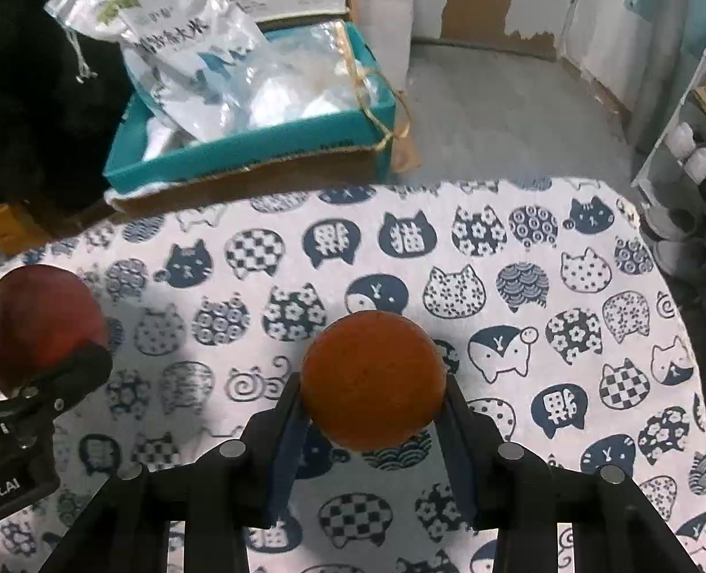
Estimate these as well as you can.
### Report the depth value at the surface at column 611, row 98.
102.7 cm

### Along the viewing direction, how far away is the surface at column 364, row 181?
43.9 cm

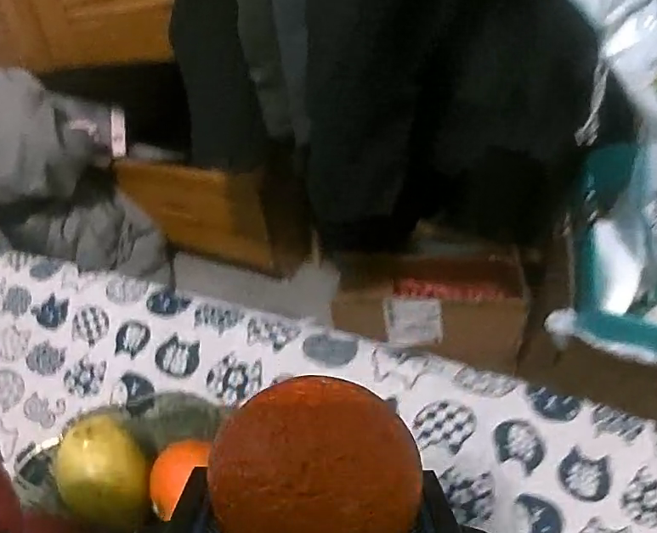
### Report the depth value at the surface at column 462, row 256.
77.2 cm

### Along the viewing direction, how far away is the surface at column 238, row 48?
54.2 cm

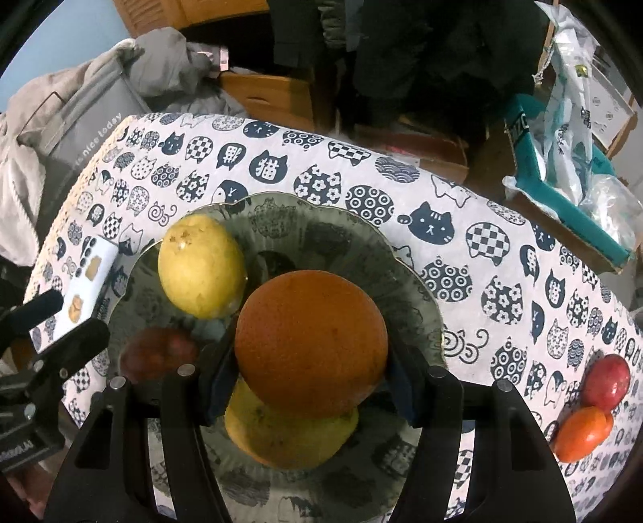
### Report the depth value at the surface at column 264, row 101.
62.3 cm

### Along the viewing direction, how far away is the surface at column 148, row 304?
18.6 cm

